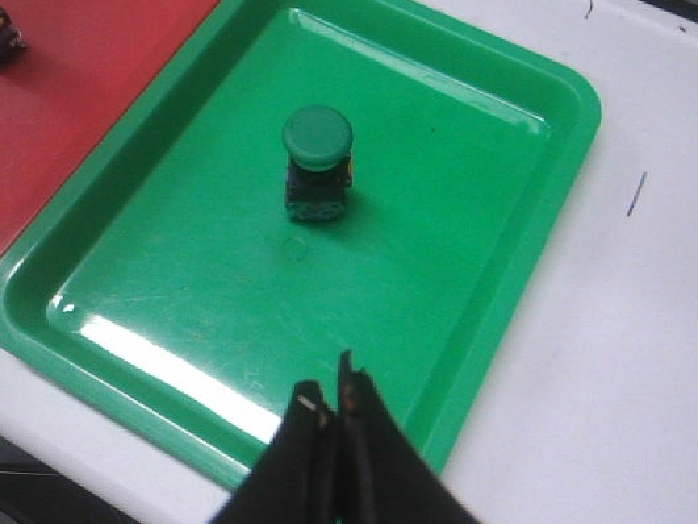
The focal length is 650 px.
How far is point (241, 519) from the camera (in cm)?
7.2
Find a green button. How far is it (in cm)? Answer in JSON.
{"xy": [317, 132], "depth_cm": 33.8}
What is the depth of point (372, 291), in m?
0.382
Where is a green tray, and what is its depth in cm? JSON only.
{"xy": [164, 292], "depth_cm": 37.4}
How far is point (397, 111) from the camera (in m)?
0.439
